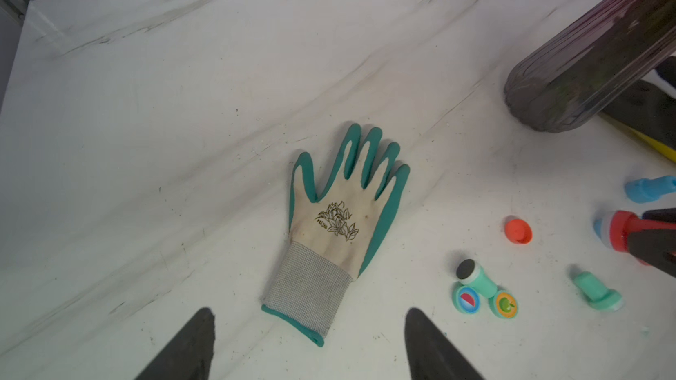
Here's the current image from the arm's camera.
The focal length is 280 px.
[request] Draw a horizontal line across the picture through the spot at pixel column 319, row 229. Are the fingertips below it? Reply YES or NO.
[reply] YES
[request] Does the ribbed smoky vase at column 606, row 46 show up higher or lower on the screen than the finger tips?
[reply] higher
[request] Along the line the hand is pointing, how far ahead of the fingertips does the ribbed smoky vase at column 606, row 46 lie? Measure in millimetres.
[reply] 223
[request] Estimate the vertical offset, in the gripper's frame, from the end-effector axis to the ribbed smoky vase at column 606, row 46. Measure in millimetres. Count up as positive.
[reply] 67
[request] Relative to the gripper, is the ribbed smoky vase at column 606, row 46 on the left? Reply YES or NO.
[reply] NO
